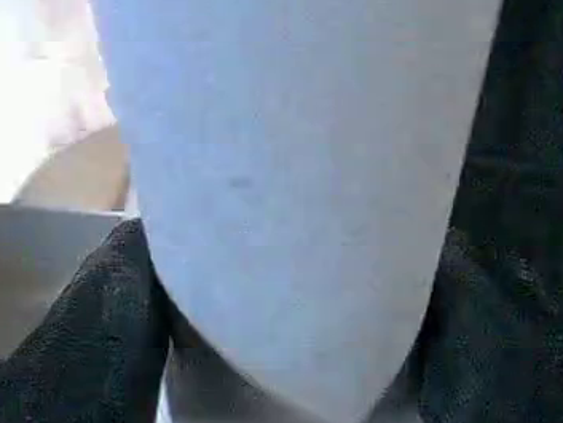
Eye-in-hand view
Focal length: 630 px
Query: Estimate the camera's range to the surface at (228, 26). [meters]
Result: approx. 0.052 m
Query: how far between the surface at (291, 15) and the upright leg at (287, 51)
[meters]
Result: approx. 0.003 m
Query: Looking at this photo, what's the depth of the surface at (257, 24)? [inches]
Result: approx. 2.0 in
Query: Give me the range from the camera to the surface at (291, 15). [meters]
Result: approx. 0.051 m
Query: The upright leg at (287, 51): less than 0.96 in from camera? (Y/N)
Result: N
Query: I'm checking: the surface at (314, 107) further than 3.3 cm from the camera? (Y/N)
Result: Y
